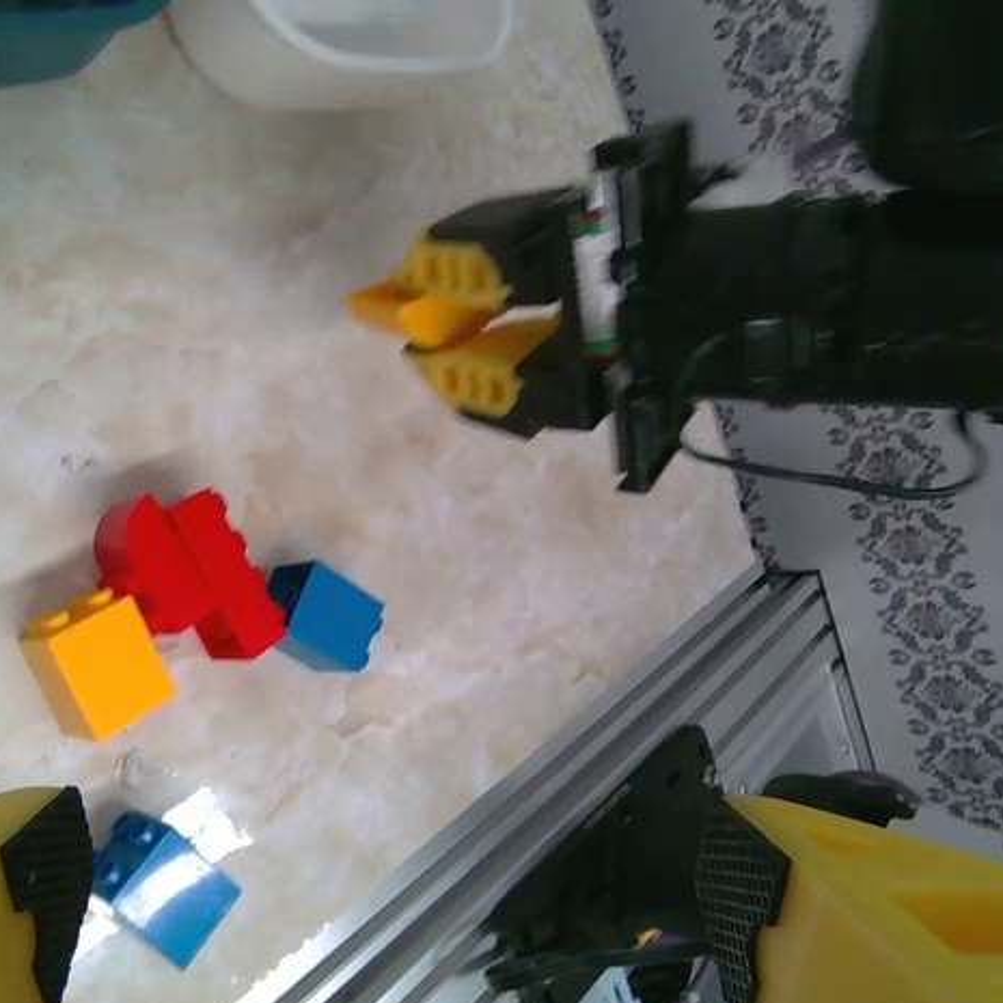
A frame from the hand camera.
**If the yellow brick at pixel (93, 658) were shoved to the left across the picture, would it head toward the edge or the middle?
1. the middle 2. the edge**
2

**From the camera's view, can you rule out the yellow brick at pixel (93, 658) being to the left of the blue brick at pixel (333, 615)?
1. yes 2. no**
2

